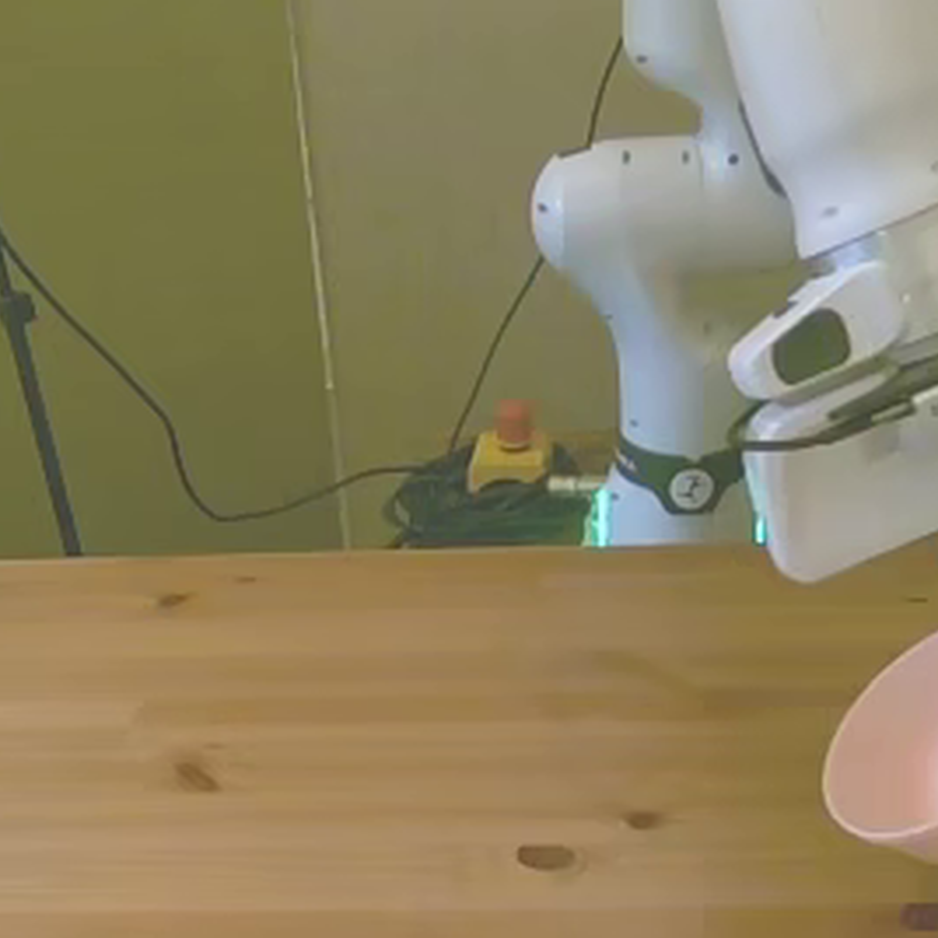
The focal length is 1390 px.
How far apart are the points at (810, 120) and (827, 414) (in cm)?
11.2
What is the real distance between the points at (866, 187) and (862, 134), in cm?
1.9
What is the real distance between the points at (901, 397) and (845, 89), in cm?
12.2
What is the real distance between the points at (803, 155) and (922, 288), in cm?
6.9
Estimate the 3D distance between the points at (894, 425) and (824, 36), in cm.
15.2
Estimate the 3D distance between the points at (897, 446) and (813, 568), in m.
0.06
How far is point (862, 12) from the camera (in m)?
0.51
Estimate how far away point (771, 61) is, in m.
0.53
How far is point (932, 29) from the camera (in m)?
0.51
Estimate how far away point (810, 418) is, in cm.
56.1
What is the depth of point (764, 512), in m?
0.58
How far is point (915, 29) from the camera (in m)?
0.51
